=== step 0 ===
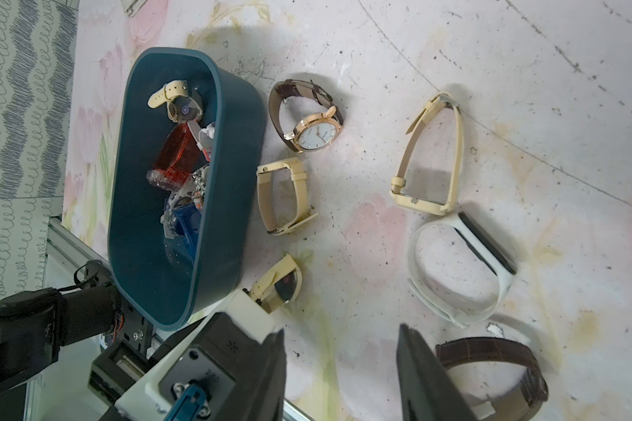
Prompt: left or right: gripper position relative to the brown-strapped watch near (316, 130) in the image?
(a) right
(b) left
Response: a

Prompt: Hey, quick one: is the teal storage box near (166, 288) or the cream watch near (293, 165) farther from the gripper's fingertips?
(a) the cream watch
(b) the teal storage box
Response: b

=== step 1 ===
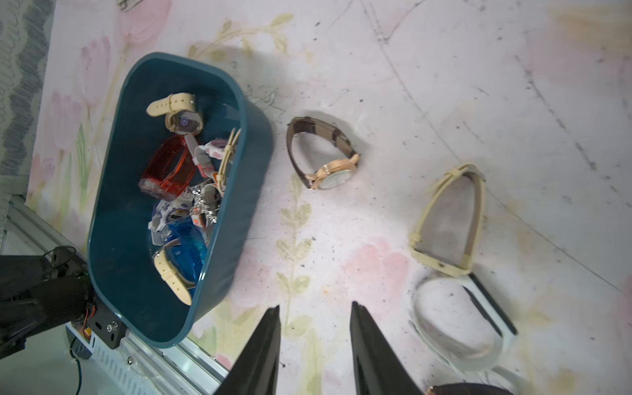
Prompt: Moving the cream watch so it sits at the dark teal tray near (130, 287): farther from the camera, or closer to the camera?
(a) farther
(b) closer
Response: a

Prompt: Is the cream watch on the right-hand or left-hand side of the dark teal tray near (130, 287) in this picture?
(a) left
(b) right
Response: b

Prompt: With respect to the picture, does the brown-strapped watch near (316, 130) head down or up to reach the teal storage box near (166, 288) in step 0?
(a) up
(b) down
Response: b

